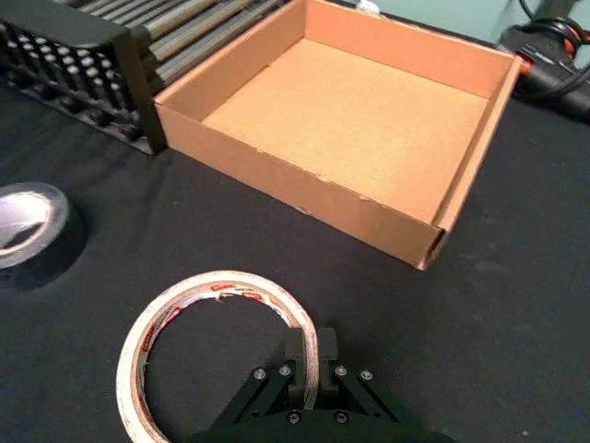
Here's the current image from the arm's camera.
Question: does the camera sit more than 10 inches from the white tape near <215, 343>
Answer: no

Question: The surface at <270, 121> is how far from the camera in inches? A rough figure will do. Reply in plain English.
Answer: Seen from the camera, the surface at <270, 121> lies at a depth of 11 inches.

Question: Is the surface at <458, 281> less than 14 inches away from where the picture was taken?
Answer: yes

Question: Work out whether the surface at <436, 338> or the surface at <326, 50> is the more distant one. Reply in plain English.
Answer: Of the surface at <436, 338> and the surface at <326, 50>, the one sitting further away is the surface at <326, 50>.

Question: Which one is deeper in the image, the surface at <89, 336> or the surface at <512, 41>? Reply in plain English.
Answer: Of the surface at <512, 41> and the surface at <89, 336>, the more remote from the camera is the surface at <512, 41>.

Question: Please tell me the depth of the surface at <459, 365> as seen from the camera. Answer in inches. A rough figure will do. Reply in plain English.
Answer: The z-distance from the camera to the surface at <459, 365> is 7 inches.

